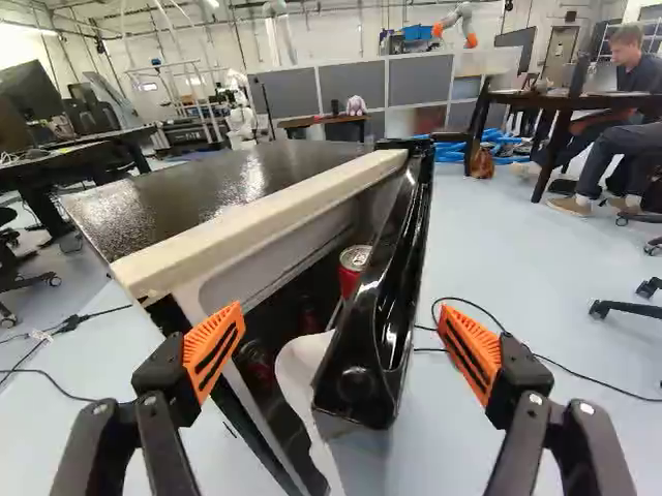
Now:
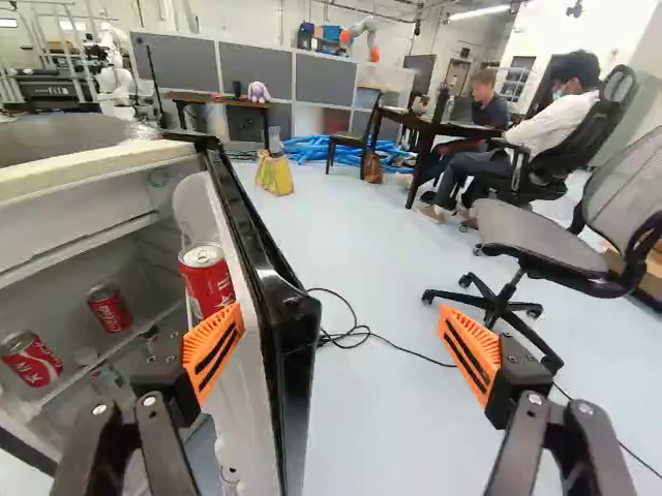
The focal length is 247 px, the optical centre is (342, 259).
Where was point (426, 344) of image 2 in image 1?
[610, 369]
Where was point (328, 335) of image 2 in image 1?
hidden
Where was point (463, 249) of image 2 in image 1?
[629, 248]
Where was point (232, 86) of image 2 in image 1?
[330, 105]
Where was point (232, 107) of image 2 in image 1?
[330, 125]
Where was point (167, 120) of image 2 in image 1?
hidden
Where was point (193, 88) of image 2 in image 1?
[298, 114]
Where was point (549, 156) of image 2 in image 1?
out of view
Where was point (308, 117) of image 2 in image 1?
[401, 120]
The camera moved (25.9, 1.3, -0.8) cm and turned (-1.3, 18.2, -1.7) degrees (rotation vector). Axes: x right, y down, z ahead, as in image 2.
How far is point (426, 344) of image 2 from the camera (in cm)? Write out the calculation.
Match in image 1: (610, 369)
Lens distortion: too large to triangulate
Estimated depth ≈ 114.7 cm
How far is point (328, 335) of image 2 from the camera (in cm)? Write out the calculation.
Match in image 1: hidden, so can't triangulate
Estimated depth ≈ 112.2 cm
